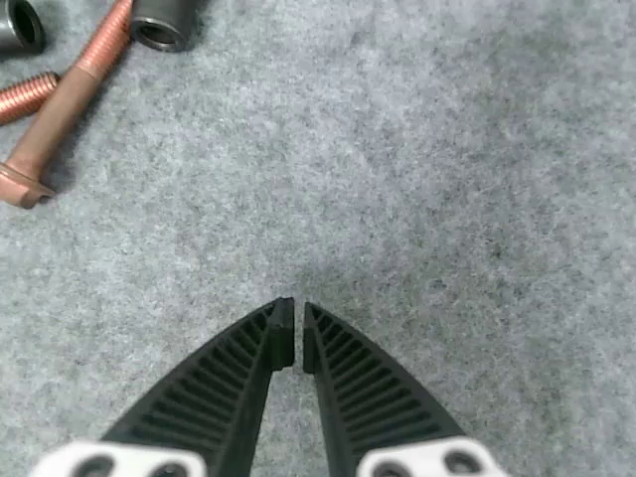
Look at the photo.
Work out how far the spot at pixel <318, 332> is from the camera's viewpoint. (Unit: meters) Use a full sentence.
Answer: From the look of it, the spot at pixel <318, 332> is 0.11 m from the camera.
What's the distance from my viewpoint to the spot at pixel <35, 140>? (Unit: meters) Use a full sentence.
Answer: The spot at pixel <35, 140> lies at roughly 0.13 m from the camera.
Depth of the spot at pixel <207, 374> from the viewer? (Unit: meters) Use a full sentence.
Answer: From the look of it, the spot at pixel <207, 374> is 0.10 m from the camera.
